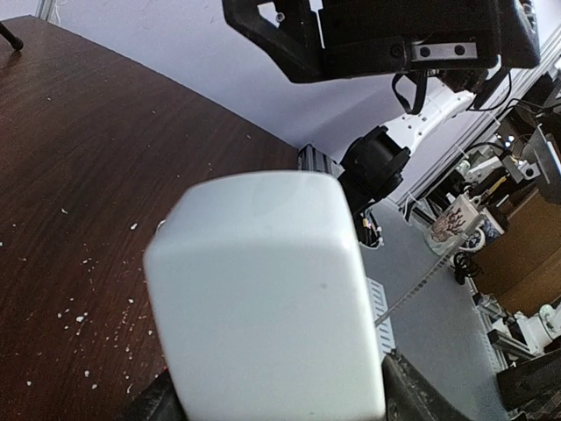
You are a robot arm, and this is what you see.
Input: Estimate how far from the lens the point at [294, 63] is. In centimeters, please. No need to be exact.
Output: From the lens, the point at [294, 63] is about 14 cm away.
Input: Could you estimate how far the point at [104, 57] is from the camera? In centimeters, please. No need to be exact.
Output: From the viewpoint of this photo, the point at [104, 57] is 41 cm away.
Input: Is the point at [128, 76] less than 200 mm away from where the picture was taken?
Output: No
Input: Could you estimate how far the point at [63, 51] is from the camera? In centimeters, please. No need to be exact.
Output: The camera is separated from the point at [63, 51] by 35 cm.
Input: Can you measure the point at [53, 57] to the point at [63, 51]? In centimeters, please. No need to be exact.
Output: The estimated distance from the point at [63, 51] to the point at [53, 57] is 4 cm.
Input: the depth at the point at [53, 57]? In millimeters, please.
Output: From the lens, the point at [53, 57] is about 326 mm away.
